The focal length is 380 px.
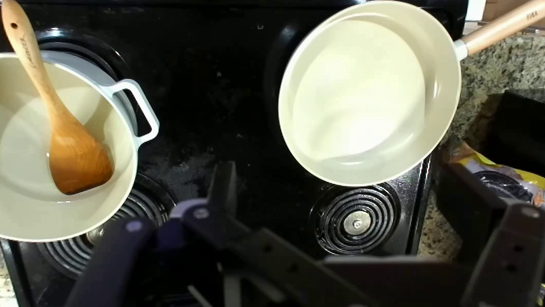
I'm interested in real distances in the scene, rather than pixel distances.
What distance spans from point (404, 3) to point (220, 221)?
517 mm

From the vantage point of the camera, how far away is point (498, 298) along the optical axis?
0.241ft

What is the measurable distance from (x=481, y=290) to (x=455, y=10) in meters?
0.62

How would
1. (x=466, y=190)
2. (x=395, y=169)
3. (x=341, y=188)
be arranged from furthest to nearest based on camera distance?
(x=341, y=188), (x=395, y=169), (x=466, y=190)

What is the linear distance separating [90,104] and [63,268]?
297 millimetres

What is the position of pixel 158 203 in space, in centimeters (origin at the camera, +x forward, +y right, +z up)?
(63.8, -19.2, -8.5)

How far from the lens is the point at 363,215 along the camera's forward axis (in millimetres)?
731

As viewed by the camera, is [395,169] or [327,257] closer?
[395,169]

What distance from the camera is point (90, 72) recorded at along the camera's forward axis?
1.528 feet

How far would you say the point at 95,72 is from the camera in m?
0.48

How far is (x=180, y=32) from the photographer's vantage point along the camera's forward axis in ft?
1.76

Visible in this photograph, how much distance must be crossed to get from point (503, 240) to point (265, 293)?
6.1 cm

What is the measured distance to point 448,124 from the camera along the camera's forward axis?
614mm

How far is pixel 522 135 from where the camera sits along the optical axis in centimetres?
74.2

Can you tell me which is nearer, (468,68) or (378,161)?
(378,161)

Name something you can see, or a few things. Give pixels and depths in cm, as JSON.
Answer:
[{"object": "black stove", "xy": [205, 85], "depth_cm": 57.5}, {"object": "white pan", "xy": [364, 94], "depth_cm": 63.0}]

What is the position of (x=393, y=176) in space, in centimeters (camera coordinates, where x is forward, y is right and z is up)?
(63.8, 20.3, -3.9)

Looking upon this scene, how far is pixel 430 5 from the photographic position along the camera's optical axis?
57.3 cm
